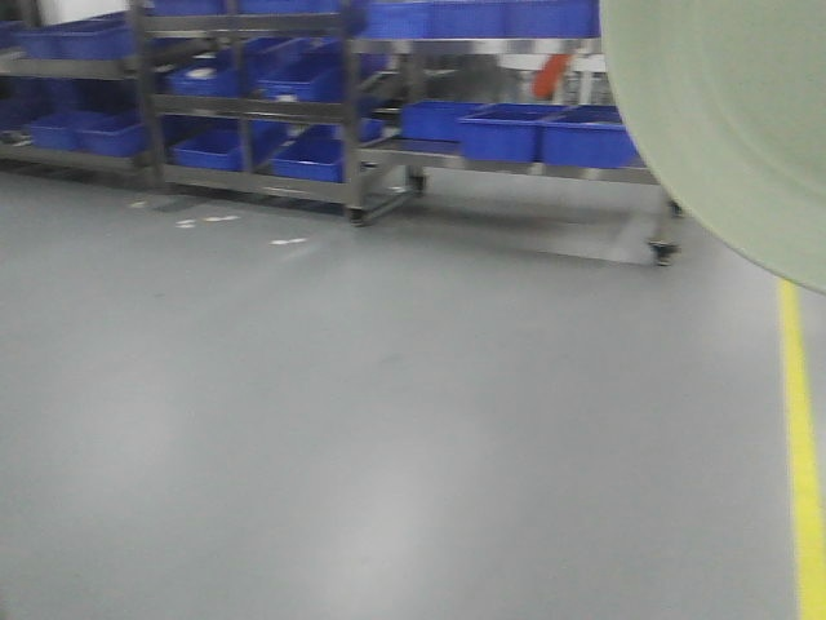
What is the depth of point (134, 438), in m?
1.64
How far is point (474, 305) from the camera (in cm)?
229.9
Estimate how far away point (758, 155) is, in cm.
24.5
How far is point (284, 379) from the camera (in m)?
1.87
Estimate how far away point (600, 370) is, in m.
1.93
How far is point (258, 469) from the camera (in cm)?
150.3
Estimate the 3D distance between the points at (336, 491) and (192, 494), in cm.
32.6
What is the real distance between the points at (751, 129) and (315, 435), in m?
1.48
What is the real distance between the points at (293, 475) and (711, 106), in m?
1.38
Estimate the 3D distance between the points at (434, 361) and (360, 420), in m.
0.39
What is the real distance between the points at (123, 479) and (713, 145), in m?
1.55
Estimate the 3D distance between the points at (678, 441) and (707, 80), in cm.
146.7
